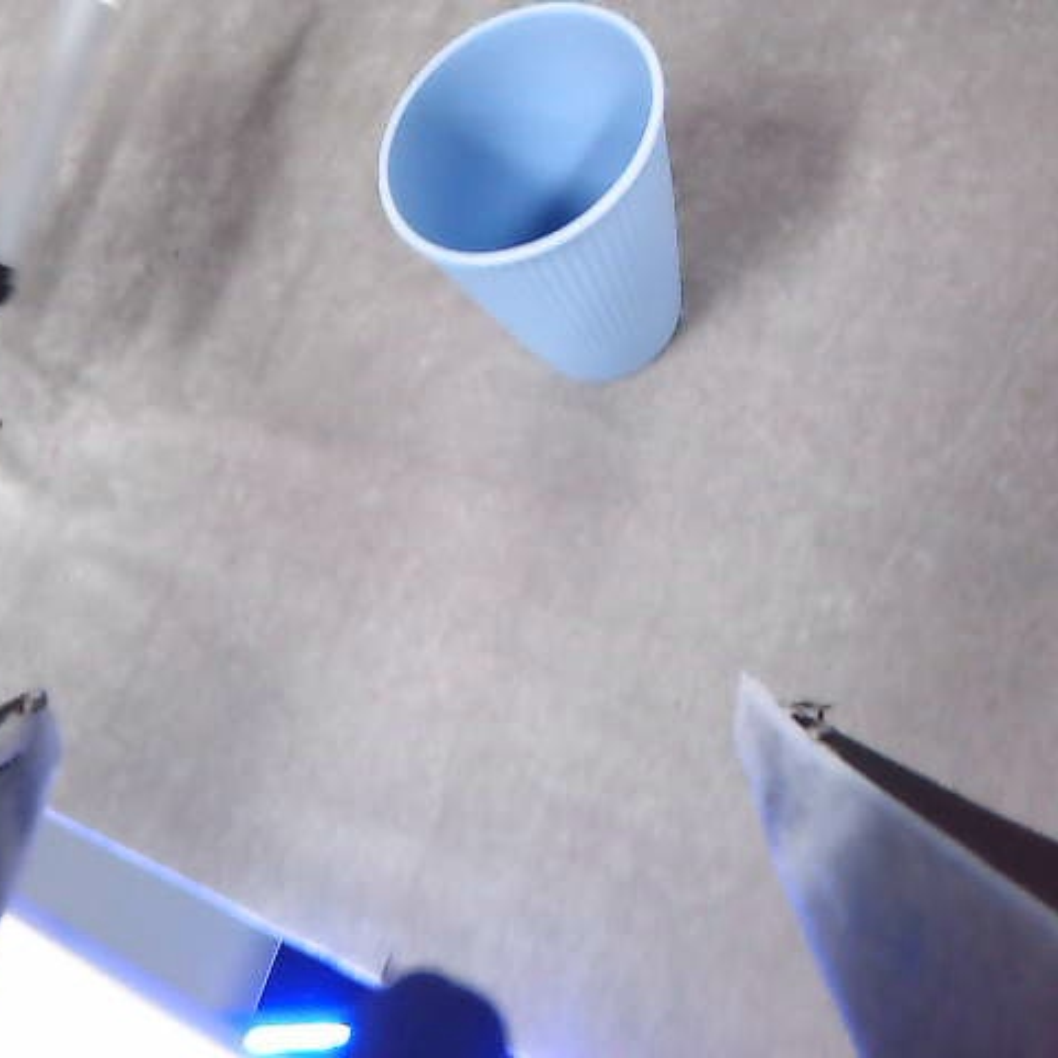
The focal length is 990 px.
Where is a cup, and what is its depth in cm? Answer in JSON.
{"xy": [541, 186], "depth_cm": 35.4}
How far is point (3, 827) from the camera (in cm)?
11.1
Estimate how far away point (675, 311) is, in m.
0.347
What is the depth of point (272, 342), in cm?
43.6
